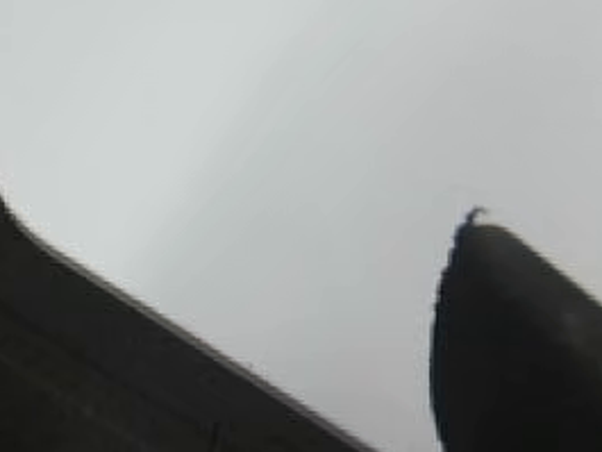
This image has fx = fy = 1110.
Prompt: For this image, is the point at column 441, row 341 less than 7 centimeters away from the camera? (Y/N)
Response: N.

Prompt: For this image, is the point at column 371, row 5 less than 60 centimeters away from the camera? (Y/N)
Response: Y.

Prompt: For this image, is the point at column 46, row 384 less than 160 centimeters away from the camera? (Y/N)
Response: Y.

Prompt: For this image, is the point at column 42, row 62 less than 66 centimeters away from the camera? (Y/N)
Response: Y.

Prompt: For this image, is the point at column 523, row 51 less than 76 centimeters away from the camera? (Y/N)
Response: Y.

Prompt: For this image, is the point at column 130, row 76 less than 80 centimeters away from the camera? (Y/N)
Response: Y.

